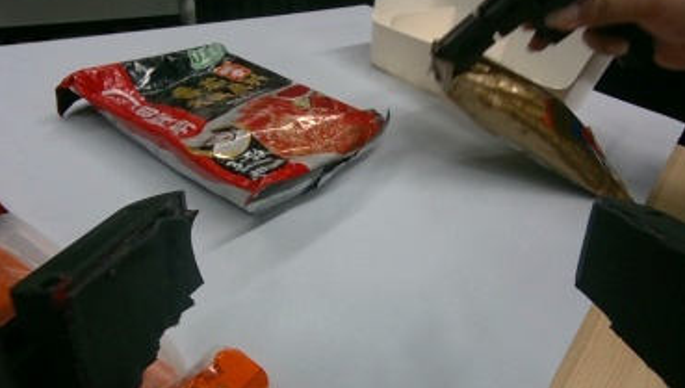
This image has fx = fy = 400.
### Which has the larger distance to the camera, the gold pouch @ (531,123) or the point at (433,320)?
The gold pouch @ (531,123).

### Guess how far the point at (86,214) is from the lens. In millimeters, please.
~223 millimeters.

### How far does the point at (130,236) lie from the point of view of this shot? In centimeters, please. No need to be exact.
~7 centimeters.

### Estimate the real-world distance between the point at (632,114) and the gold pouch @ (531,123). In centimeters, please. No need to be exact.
~29 centimeters.

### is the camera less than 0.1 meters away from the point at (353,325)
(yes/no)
No.

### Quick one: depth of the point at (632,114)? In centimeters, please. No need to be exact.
~48 centimeters.

